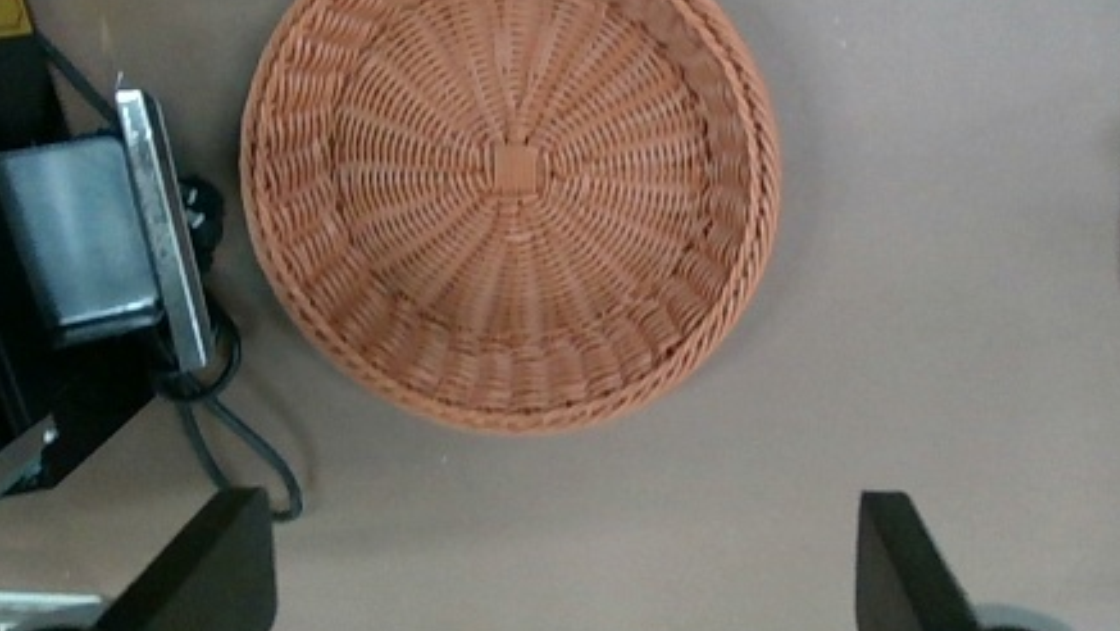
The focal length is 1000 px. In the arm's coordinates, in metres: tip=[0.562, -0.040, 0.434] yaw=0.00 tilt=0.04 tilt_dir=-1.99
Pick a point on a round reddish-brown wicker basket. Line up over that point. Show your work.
Round reddish-brown wicker basket: pixel (513, 134)
Going straight down, the gripper lands at: (633, 134)
Offset right in the image ~ -0.068 m
Offset up in the image ~ 0.000 m
Image right, in the arm's axes = (cos(yaw), sin(yaw)) = (cos(0.00), sin(0.00)) = (1.000, 0.000)
Image up, in the arm's axes = (-sin(yaw), cos(yaw)) = (0.000, 1.000)
Move = offset right * image right + offset up * image up = -0.068 * (1.000, 0.000) + 0.000 * (0.000, 1.000) = (-0.068, 0.000) m
New position = tip + move = (0.562, -0.040) + (-0.068, 0.000) = (0.494, -0.040) m
Distance to move = sqrt((-0.068)**2 + 0.000**2) = 0.068 m
Lined up before moving (within 0.02 m)? 0.068 >= 0.02, so no
